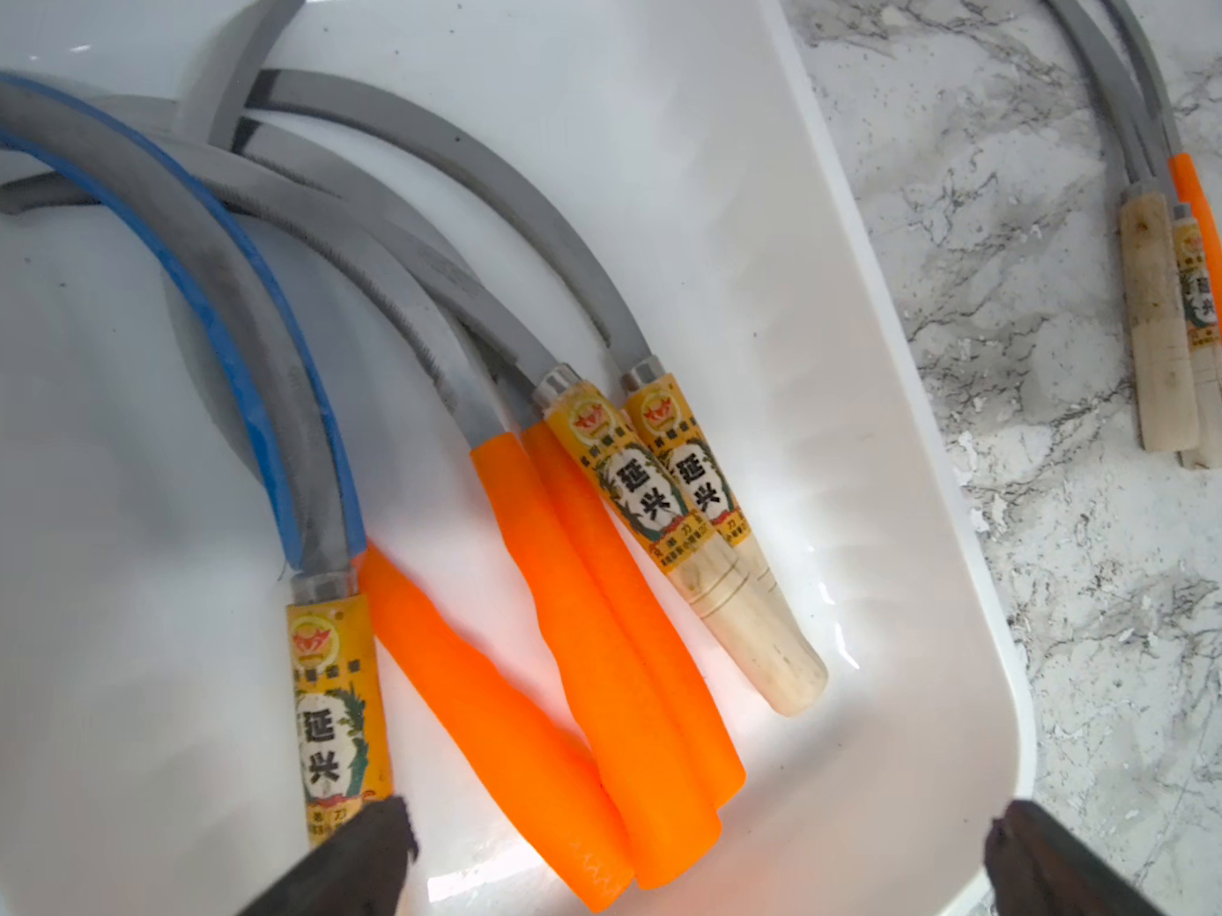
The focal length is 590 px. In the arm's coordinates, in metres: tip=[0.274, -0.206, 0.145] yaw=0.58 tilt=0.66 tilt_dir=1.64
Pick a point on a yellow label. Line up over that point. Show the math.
Yellow label: pixel (337, 717)
Where the gripper would land: (576, 687)
Error right in the picture ≈ -0.067 m
Error up in the picture ≈ -0.002 m
Picture right, in the arm's axes = (cos(yaw), sin(yaw)) = (cos(0.58), sin(0.58)) = (0.836, 0.548)
Picture up, in the arm's axes = (-sin(yaw), cos(yaw)) = (-0.548, 0.836)
Move = error right × picture right + error up × picture up = -0.067 × (0.836, 0.548) + (-0.002) × (-0.548, 0.836) = (-0.055, -0.038) m
Target = tip + move = (0.274, -0.206) + (-0.055, -0.038) = (0.219, -0.244) m
Length of the move = √((-0.055)² + (-0.038)²) = 0.067 m
Already lined up (within 0.02 m)? 0.067 ≥ 0.02, so no
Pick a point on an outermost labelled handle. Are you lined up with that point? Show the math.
Outermost labelled handle: pixel (1188, 188)
Where the gripper would land: (576, 687)
Error right in the picture ≈ 0.343 m
Error up in the picture ≈ 0.230 m
Picture right, in the arm's axes = (cos(yaw), sin(yaw)) = (cos(0.58), sin(0.58)) = (0.836, 0.548)
Picture up, in the arm's axes = (-sin(yaw), cos(yaw)) = (-0.548, 0.836)
Move = error right × picture right + error up × picture up = 0.343 × (0.836, 0.548) + 0.230 × (-0.548, 0.836) = (0.161, 0.380) m
Target = tip + move = (0.274, -0.206) + (0.161, 0.380) = (0.435, 0.174) m
Length of the move = √(0.161² + 0.380²) = 0.413 m
Lined up (within 0.02 m)? 0.413 ≥ 0.02, so no
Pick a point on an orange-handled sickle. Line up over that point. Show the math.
Orange-handled sickle: pixel (536, 772)
Where the gripper would land: (576, 687)
Error right in the picture ≈ -0.011 m
Error up in the picture ≈ -0.025 m
Picture right, in the arm's axes = (cos(yaw), sin(yaw)) = (cos(0.58), sin(0.58)) = (0.836, 0.548)
Picture up, in the arm's axes = (-sin(yaw), cos(yaw)) = (-0.548, 0.836)
Move = error right × picture right + error up × picture up = -0.011 × (0.836, 0.548) + (-0.025) × (-0.548, 0.836) = (0.005, -0.027) m
Target = tip + move = (0.274, -0.206) + (0.005, -0.027) = (0.279, -0.233) m
Length of the move = √(0.005² + (-0.027)²) = 0.027 m
Already lined up (within 0.02 m)? 0.027 ≥ 0.02, so no
